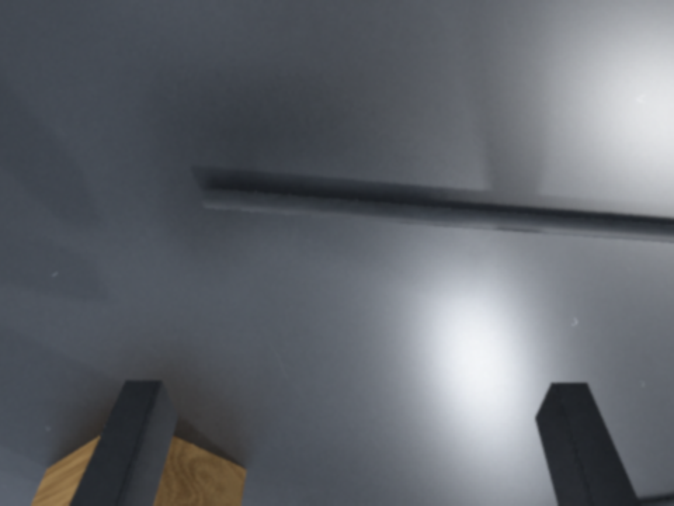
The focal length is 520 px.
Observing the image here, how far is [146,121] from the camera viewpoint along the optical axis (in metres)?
0.099

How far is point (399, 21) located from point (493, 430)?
13.6 centimetres

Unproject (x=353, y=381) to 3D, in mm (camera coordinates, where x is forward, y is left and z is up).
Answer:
(154, -5, -38)

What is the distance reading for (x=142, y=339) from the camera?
0.466 feet

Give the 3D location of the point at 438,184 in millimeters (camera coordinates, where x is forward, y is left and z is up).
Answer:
(107, -21, 14)

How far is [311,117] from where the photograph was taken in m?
0.098

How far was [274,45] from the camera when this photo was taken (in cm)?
8.9

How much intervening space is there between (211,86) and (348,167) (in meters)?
0.030

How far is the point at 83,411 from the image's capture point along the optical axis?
0.544 ft

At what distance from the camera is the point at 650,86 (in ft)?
0.302

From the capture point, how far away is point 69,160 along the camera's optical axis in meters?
0.105

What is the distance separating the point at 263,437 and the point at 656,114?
0.479 feet

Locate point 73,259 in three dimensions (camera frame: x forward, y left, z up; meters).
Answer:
(0.123, 0.061, -0.001)

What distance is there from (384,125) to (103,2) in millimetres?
51

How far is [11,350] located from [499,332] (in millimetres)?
132

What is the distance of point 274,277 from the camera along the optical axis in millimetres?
126

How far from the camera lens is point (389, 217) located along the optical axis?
4.25 inches
